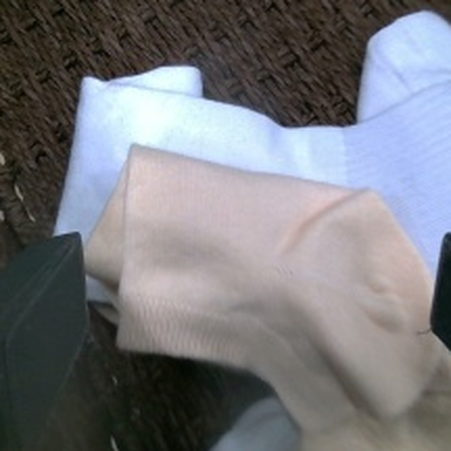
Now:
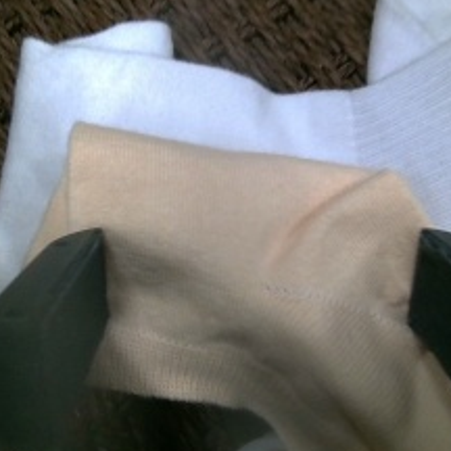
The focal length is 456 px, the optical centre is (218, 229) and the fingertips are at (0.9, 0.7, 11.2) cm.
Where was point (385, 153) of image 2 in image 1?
[368, 177]
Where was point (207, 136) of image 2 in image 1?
[231, 159]
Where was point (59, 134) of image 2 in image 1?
[112, 154]
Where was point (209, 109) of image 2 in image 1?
[232, 138]
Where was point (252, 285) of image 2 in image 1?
[266, 268]
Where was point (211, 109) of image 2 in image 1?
[234, 138]
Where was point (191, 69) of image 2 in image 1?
[218, 107]
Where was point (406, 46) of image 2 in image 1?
[387, 94]
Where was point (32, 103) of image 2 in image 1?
[90, 129]
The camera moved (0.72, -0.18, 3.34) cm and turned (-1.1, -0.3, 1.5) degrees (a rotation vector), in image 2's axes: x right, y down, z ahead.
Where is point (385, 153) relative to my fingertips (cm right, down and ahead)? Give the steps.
Match in image 1: (368, 177)
Lens distortion: small
Corrected for the turn = (368, 177) rotated by (1.1, 0.3, -1.5) degrees = (369, 164)
Shift in x = 369 − 385 = -16 px
Pixels from centre = 369 − 218 = 151 px
Depth = (focal length × move right − pixels from centre × move ahead) ÷ shift = (456 × 0.72 − 151 × 3.34) ÷ (-16) = (328.32 − 504.34) ÷ (-16) = -176.02 ÷ (-16) = 11.0 cm
Right of the camera = (x − centre x) × depth ÷ focal length = (385 − 218) × 11.0 ÷ 456 = 4.0 cm
Down from the camera = (y − centre y) × depth ÷ focal length = (153 − 229) × 11.0 ÷ 456 = -1.8 cm
Offset = (right, down, depth) − fingertips = (4.0, -1.8, 11.0) − (0.9, 0.7, 11.2) = (3.1, -2.5, -0.2) cm
Between the fingers? no
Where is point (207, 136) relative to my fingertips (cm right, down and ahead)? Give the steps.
Match in image 1: (231, 159)
Lens distortion: small
Corrected for the turn = (231, 159) rotated by (1.1, 0.3, -1.5) degrees = (231, 150)
Shift in x = 231 − 207 = 24 px
Pixels from centre = 231 − 218 = 13 px
Depth = (focal length × move right − pixels from centre × move ahead) ÷ shift = (456 × 0.72 − 13 × 3.34) ÷ 24 = (328.32 − 43.42) ÷ 24 = 284.9 ÷ 24 = 11.9 cm
Right of the camera = (x − centre x) × depth ÷ focal length = (207 − 218) × 11.9 ÷ 456 = -0.3 cm
Down from the camera = (y − centre y) × depth ÷ focal length = (136 − 229) × 11.9 ÷ 456 = -2.4 cm
Offset = (right, down, depth) − fingertips = (-0.3, -2.4, 11.9) − (0.9, 0.7, 11.2) = (-1.2, -3.1, 0.7) cm
Between the fingers? no
